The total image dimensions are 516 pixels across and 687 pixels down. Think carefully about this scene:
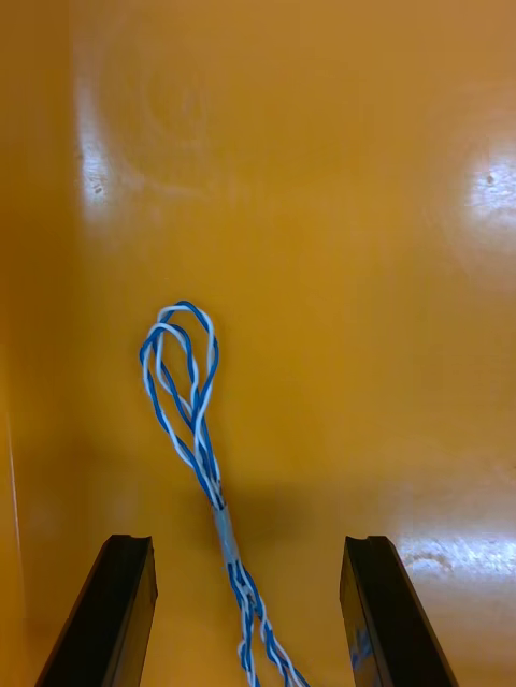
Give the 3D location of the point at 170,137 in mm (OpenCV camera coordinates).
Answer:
(-18, -48, 99)

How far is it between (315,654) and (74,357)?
0.409ft

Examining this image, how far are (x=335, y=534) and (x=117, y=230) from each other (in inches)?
4.18

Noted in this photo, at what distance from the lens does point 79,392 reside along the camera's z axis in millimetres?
116

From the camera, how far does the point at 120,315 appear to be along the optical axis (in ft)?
0.36

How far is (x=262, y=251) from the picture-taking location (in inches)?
4.16

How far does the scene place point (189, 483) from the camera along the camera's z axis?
0.404 feet

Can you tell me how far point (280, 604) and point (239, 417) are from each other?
67mm

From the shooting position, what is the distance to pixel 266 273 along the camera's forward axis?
0.351 feet

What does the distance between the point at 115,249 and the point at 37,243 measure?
0.065ft

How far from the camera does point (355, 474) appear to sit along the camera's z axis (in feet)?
0.40

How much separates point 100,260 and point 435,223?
0.275 ft

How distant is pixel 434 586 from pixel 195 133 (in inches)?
5.84

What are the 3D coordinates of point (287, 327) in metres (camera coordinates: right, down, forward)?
(0.010, -0.004, 0.110)

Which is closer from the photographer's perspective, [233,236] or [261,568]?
[233,236]

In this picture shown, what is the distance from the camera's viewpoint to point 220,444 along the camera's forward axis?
0.12 m

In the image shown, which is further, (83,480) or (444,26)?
(83,480)

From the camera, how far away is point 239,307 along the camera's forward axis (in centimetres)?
10.9

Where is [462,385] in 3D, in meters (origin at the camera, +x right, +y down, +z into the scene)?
(0.058, 0.012, 0.114)

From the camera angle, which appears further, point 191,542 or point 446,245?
point 191,542

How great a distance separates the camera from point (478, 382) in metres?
0.11
